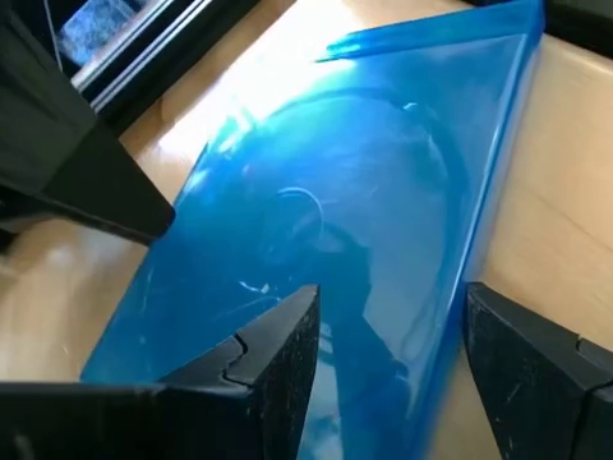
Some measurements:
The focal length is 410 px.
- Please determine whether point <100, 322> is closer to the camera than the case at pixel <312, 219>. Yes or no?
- No.
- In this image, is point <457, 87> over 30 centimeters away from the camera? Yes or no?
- No.
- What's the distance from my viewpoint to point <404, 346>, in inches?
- 4.4 inches.
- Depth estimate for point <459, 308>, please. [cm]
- 11.1 centimeters.
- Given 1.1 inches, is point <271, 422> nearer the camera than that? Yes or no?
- No.
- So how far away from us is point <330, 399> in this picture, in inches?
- 4.6 inches.
